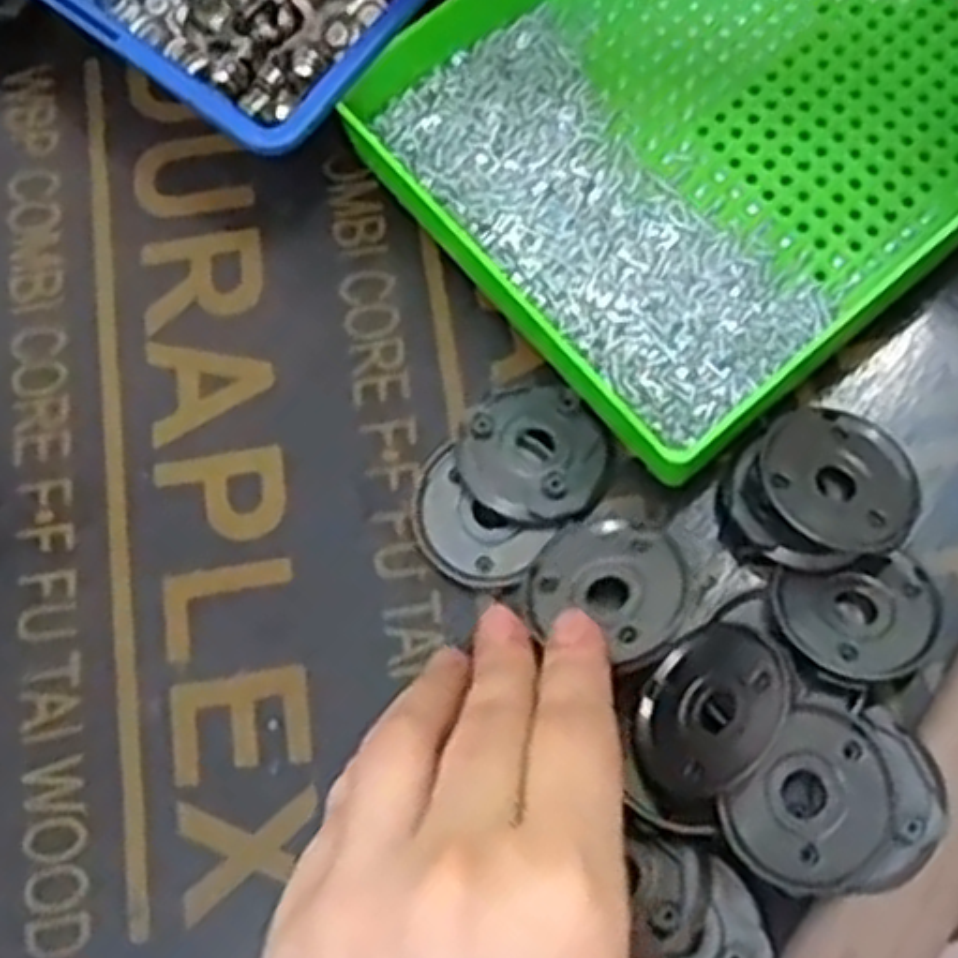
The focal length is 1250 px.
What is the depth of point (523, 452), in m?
0.337
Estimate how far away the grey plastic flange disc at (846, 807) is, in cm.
30.3
